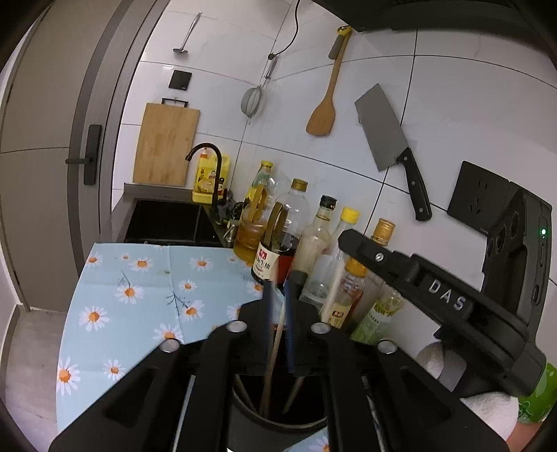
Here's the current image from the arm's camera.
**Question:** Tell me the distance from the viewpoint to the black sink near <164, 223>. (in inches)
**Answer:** About 33.9 in from the camera.

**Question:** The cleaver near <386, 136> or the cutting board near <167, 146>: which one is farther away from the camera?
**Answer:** I think the cutting board.

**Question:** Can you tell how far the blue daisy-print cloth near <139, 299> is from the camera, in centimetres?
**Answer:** Looks like 33.2 cm.

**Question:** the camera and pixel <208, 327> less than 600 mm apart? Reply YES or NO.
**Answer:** YES

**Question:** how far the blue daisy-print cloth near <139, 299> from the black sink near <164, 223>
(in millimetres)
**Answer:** roughly 610 mm

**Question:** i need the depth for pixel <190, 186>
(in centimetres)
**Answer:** Pixel <190, 186> sits about 93.6 cm away.

